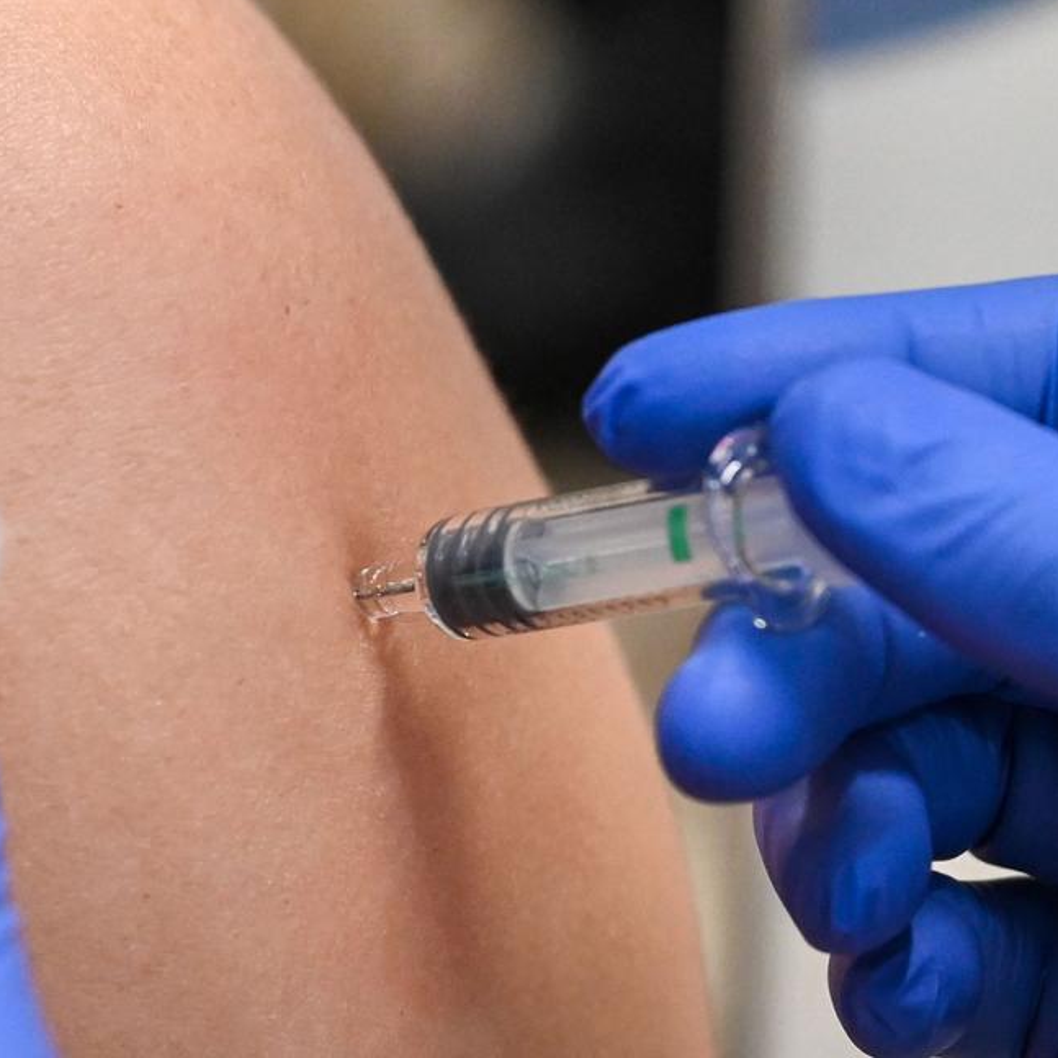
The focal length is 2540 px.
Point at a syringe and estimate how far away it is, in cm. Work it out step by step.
Position in the image: (615, 555)
Endpoints: (354, 587), (810, 535)
Span in the image = sqrt((810 - 354)**2 + (587 - 535)**2) = 459 px
Real span ~ 5.1 cm
Distance from the camera = focal length * real span / span in the image = 2540 * 5.1 / 459 = 28.2 cm
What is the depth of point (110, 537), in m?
0.28
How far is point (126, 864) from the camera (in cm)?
27.1
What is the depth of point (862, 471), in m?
0.26
